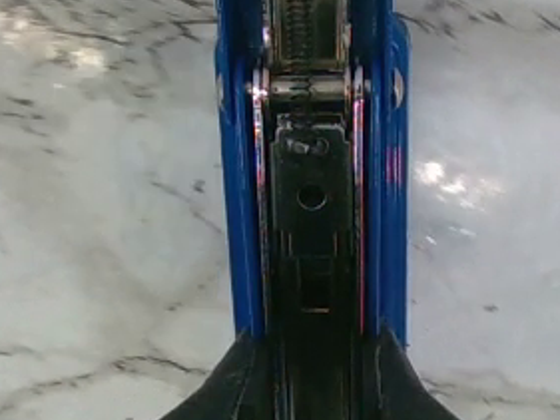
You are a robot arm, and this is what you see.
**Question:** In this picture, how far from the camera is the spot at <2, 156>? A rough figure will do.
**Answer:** About 6 inches.

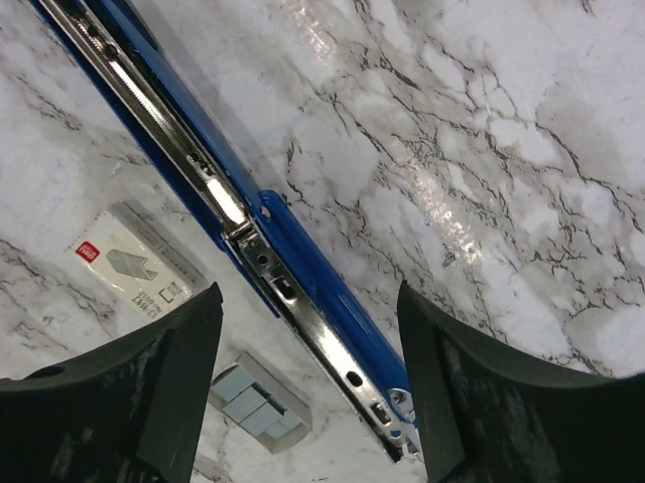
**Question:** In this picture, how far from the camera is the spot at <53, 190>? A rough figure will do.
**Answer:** About 7 inches.

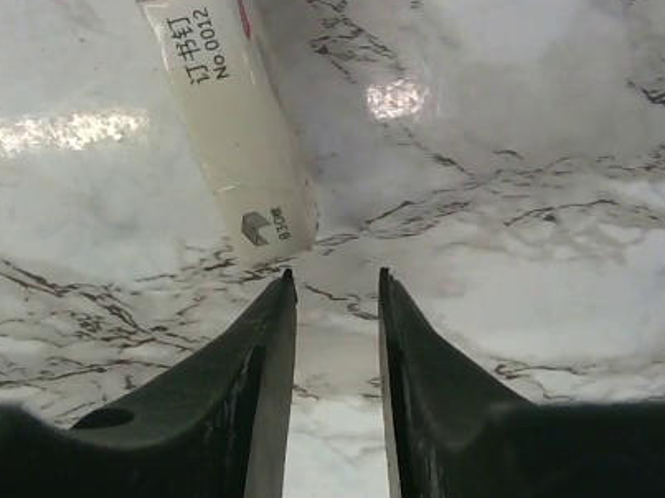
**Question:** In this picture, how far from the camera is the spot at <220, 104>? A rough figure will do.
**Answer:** About 4 inches.

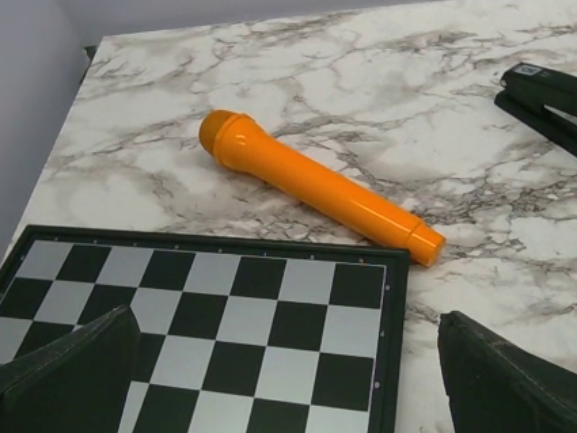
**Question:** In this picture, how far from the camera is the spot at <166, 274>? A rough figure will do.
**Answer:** About 16 inches.

